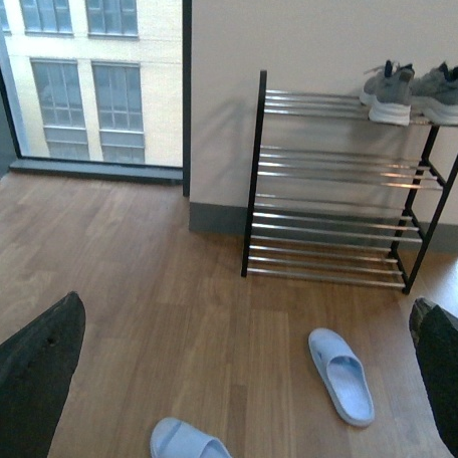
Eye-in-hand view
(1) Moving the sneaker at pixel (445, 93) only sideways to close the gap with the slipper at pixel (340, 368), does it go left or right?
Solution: left
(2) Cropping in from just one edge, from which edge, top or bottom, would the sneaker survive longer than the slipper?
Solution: bottom
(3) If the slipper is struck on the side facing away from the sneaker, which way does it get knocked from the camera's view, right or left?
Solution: right
